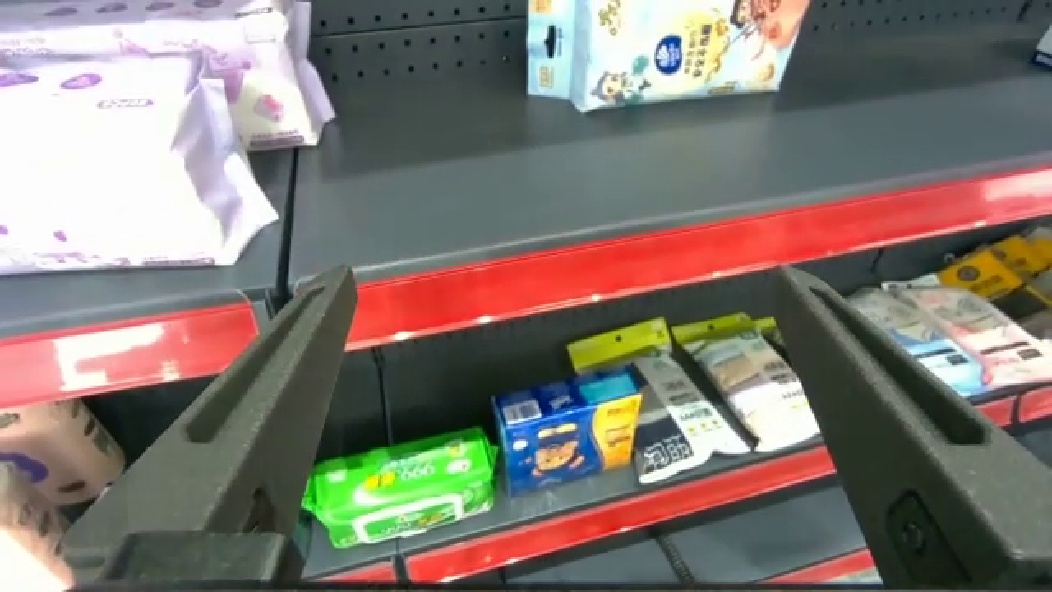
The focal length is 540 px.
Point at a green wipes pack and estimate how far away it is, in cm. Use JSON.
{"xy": [400, 490], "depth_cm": 56.5}
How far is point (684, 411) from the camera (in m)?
0.70
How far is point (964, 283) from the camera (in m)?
0.87
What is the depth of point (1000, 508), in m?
0.07
